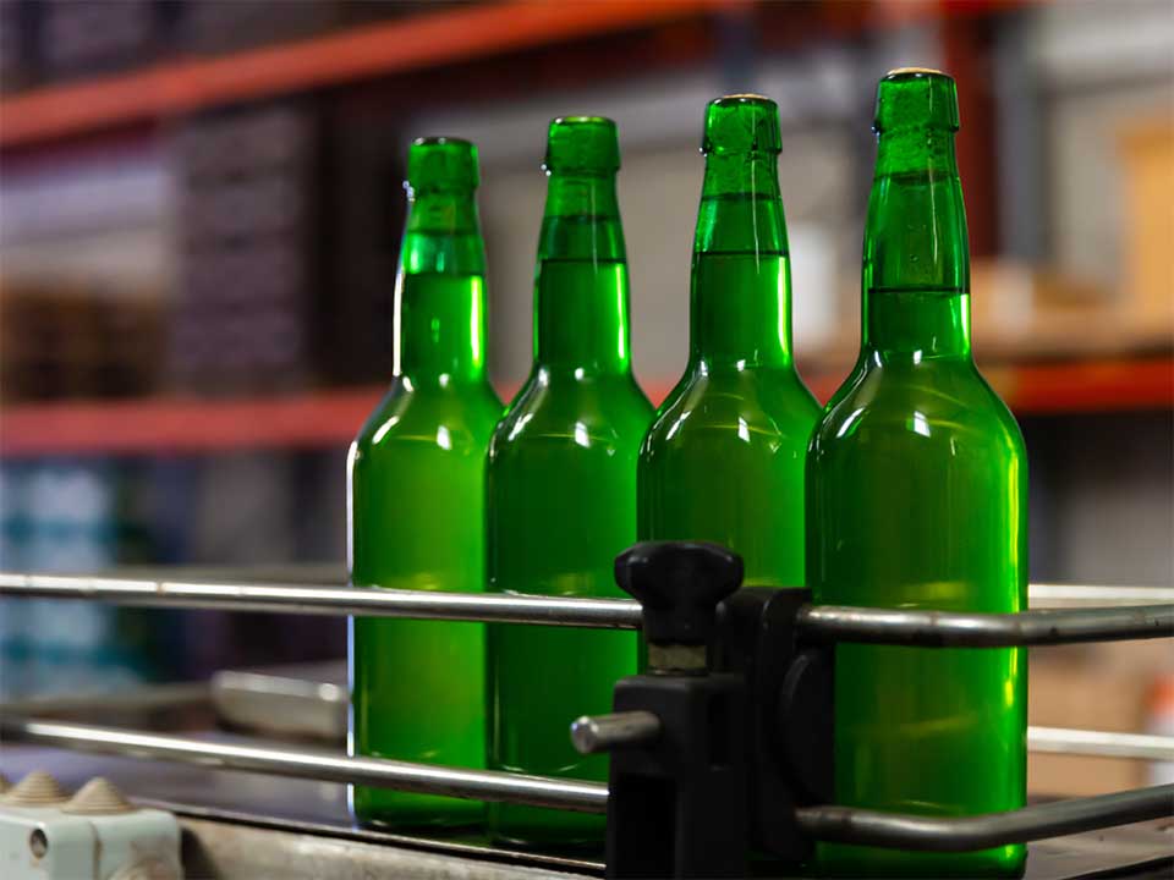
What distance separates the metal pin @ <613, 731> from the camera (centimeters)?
90.9 cm
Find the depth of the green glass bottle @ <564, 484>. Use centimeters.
108.5 cm
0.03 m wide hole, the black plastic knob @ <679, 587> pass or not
no
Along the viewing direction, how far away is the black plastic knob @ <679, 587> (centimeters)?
93.8 cm
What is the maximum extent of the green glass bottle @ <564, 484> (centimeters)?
29.1 cm
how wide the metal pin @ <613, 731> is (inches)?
0.4 in
